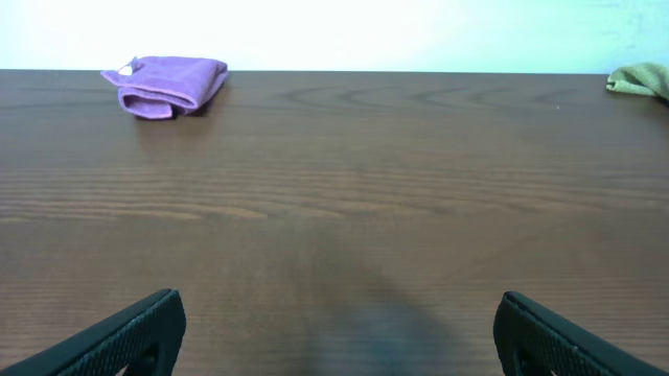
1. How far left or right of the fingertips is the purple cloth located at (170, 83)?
For the purple cloth located at (170, 83): 21.7 cm to the left.
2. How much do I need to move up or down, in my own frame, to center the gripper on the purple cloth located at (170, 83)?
A correction of 0.2 cm up.
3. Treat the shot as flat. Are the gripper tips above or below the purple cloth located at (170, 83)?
In the shot, the gripper tips are below the purple cloth located at (170, 83).
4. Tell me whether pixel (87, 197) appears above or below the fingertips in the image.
In the image, pixel (87, 197) is above the fingertips.
